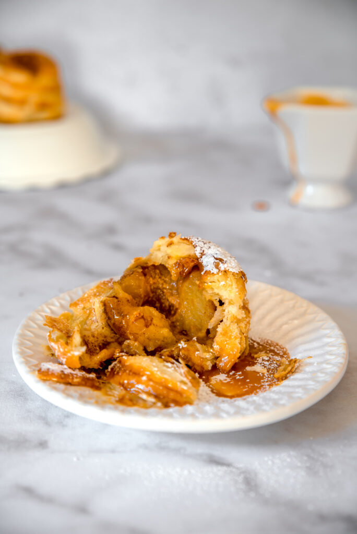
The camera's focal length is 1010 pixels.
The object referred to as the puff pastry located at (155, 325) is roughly 13.3cm long.
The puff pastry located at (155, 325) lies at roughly 59.6cm from the camera.
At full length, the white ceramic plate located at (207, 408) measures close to 17.6cm.
